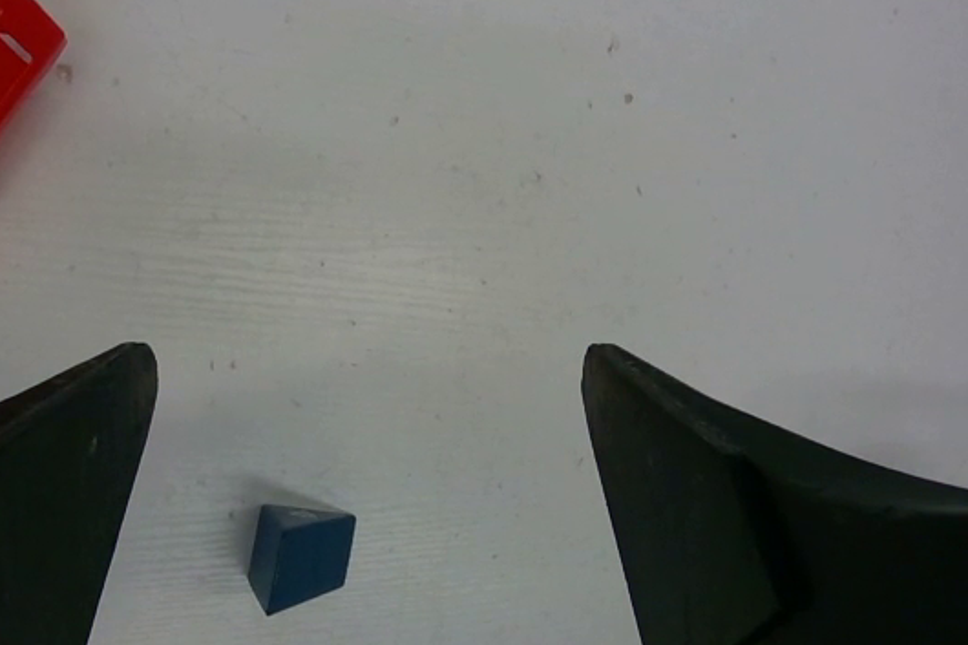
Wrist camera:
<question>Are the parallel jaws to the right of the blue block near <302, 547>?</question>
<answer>Yes</answer>
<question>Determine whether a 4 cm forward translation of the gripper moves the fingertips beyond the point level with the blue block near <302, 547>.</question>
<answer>Yes</answer>
